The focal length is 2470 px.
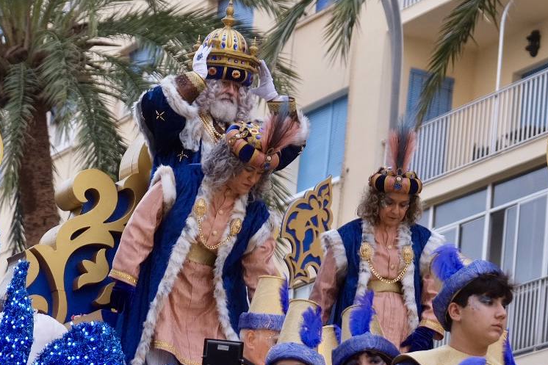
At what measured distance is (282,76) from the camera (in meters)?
23.0

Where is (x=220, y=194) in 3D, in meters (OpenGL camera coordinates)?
(-0.31, -0.07, -14.07)

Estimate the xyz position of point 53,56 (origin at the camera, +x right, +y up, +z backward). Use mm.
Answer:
(-1994, 1145, -22387)

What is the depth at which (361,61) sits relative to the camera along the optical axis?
112 ft

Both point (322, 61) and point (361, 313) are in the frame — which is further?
point (322, 61)

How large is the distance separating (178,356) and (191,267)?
58cm

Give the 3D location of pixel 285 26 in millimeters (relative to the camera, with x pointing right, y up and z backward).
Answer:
(87, 1190, -18812)

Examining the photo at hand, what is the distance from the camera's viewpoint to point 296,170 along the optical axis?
34839 mm

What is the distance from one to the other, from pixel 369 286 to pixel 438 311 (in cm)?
393

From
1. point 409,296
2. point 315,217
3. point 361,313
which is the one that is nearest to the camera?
point 361,313

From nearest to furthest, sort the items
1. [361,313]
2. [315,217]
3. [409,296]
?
[361,313]
[409,296]
[315,217]

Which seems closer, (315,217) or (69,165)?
(315,217)

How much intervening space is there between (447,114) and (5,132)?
34.0 feet

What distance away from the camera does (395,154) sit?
1397 cm

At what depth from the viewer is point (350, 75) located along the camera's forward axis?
112 feet

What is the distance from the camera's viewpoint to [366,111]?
110ft

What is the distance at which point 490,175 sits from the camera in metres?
30.3

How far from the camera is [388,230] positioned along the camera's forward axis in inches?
551

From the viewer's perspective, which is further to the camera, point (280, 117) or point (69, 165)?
point (69, 165)

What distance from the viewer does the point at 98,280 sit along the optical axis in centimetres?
1544

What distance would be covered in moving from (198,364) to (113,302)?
879mm

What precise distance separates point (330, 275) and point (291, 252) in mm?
5842

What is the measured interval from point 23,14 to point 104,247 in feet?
25.3
